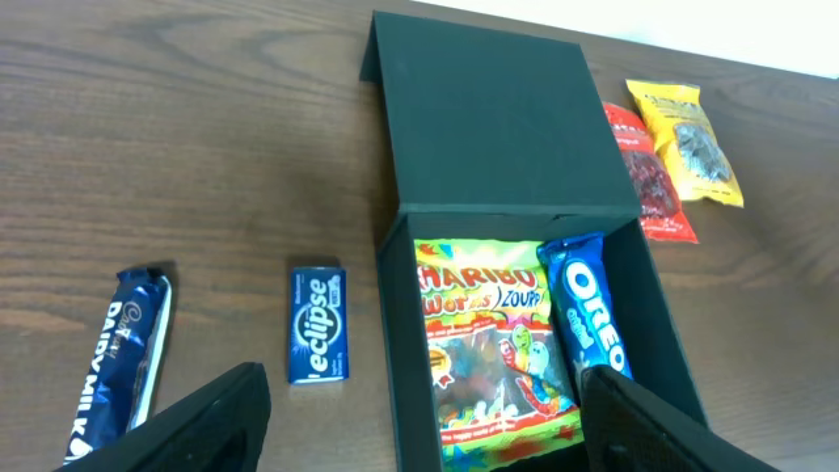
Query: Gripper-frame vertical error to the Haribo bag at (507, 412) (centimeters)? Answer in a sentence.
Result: For the arm to point straight at the Haribo bag at (507, 412), its up/down shift in the tool frame is 16.0 centimeters down.
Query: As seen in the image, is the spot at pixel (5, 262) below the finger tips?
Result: No.
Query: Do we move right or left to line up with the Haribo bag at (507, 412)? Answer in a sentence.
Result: Relative to the end effector, the Haribo bag at (507, 412) falls on the right.
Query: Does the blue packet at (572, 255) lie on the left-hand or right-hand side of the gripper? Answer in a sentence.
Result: Measured against the claw, the blue packet at (572, 255) lies right.
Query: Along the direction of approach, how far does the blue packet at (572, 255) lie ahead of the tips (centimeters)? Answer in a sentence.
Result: The gripper's remaining advance to be level with the blue packet at (572, 255) is 23.6 centimeters.
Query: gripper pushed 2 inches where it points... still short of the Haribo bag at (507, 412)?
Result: Yes.
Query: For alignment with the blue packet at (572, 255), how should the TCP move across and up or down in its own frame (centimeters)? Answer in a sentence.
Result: The alignment correction needed for the blue packet at (572, 255) in the gripper frame is 12.2 centimeters to the right and 9.5 centimeters down.
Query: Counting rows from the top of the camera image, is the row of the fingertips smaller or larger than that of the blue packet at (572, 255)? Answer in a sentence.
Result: The row number is larger for the fingertips.
